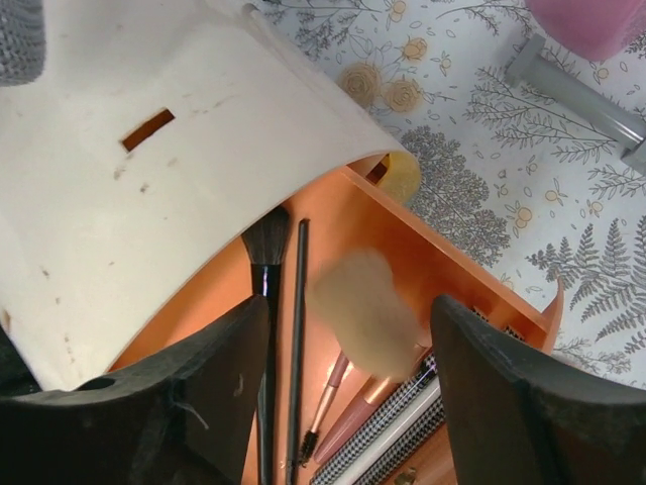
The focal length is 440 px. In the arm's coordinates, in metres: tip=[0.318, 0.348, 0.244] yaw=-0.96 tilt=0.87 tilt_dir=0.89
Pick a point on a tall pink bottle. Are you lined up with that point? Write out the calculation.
Tall pink bottle: at (591, 25)
Spot straight below the gripper: (375, 287)
Offset right in the picture ~ 0.109 m
Offset up in the picture ~ 0.161 m
Picture right, in the arm's axes = (cos(yaw), sin(yaw)) = (cos(-0.96), sin(-0.96)) = (0.574, -0.819)
Picture up, in the arm's axes = (-sin(yaw), cos(yaw)) = (0.819, 0.574)
Move = offset right * picture right + offset up * picture up = 0.109 * (0.574, -0.819) + 0.161 * (0.819, 0.574) = (0.194, 0.003) m
New position = tip + move = (0.318, 0.348) + (0.194, 0.003) = (0.512, 0.351) m
Distance to move = sqrt(0.194**2 + 0.003**2) = 0.194 m
Lined up (within 0.02 m)? 0.194 >= 0.02, so no
